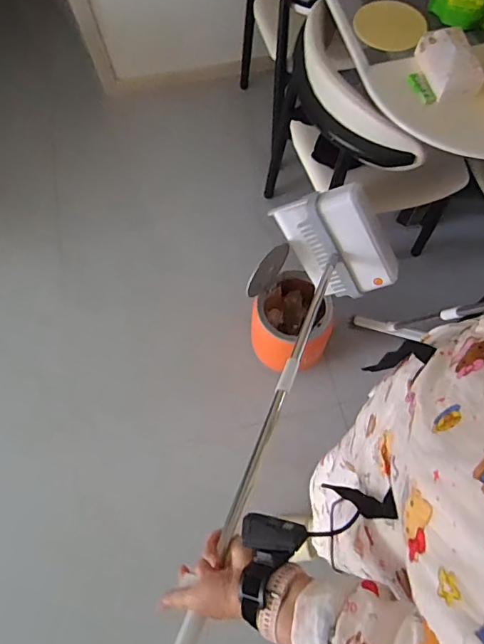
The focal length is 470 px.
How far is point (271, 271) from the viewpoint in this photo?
49.01 inches

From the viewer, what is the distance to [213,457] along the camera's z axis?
56.34 inches

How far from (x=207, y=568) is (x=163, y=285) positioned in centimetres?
122.5

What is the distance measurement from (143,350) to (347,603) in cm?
108.3

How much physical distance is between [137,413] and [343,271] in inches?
29.53

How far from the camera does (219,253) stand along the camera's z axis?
68.34 inches

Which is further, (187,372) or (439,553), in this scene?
(187,372)

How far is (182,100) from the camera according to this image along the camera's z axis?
2049 millimetres

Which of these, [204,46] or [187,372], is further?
[204,46]

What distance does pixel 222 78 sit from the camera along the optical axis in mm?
1978

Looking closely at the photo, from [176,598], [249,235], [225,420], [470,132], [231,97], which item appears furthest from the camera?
[231,97]

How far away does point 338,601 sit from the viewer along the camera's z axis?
45.7cm

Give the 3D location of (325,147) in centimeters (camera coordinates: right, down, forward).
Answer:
(22.7, -47.0, 119.4)

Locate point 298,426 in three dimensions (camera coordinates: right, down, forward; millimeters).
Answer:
(181, 312, 1451)

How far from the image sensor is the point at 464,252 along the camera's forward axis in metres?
1.597

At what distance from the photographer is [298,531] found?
0.526 meters

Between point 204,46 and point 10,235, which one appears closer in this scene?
point 204,46

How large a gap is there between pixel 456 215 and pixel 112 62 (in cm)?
146.7

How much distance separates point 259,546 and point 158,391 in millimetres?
939

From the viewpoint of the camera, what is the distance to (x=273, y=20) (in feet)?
4.414

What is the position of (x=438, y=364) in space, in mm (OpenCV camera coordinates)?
(170, 34, 392)

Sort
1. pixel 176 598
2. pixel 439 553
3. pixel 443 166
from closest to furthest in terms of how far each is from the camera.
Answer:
1. pixel 439 553
2. pixel 176 598
3. pixel 443 166

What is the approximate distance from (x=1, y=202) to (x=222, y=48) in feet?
4.105
